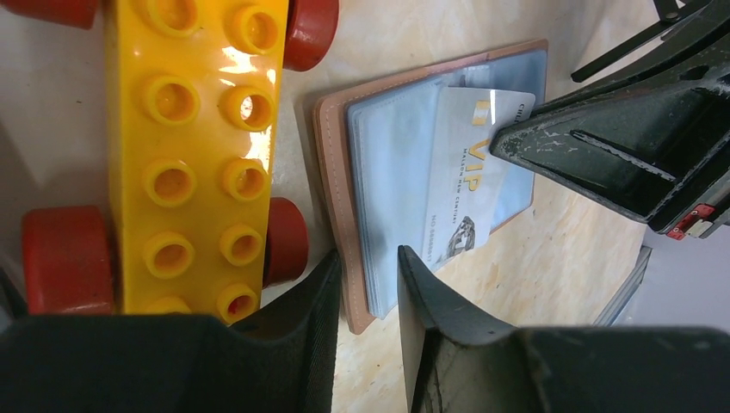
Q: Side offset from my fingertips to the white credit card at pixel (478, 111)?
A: Right 49 millimetres
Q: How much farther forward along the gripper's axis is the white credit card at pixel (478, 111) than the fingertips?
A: 61 millimetres
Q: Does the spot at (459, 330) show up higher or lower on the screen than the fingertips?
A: Lower
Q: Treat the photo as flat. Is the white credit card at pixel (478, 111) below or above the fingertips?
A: Above
